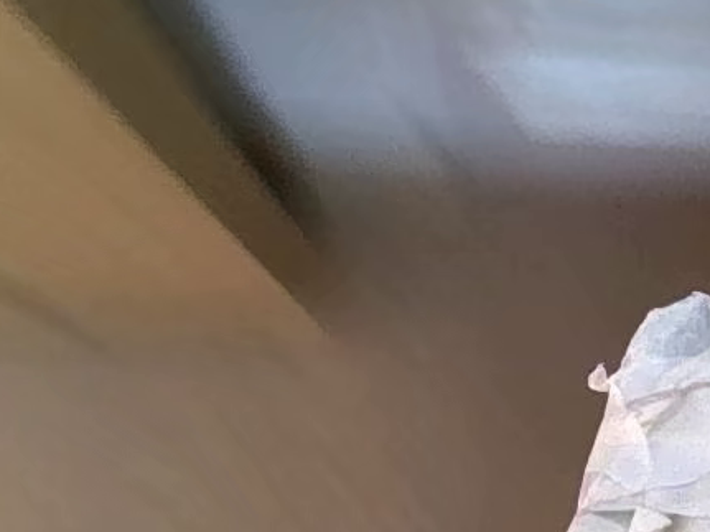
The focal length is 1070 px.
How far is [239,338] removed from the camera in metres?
0.720

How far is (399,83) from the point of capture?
62.7cm

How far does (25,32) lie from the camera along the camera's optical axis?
0.324 metres

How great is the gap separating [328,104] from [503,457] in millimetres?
262

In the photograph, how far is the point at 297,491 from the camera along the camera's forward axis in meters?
0.740

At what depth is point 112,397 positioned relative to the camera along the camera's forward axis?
0.771 meters

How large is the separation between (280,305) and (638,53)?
0.975ft

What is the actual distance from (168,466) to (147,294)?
0.190 metres

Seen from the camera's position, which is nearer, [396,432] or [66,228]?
[66,228]

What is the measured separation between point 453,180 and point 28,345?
0.295 meters

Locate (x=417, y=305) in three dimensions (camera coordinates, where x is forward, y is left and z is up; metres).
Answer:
(0.766, -0.045, -0.028)

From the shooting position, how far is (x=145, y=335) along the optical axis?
70.8 centimetres

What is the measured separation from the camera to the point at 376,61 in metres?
0.605

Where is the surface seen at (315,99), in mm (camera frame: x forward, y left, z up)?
(638, 18, 92)

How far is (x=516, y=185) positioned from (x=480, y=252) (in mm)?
54

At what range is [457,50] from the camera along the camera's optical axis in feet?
1.945

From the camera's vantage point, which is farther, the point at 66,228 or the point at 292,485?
the point at 292,485

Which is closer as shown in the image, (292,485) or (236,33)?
(236,33)

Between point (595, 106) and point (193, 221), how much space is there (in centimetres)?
33.9

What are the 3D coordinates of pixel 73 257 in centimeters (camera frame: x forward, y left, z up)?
(54.8, 12.7, 0.2)

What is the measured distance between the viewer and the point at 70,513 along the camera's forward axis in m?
0.754
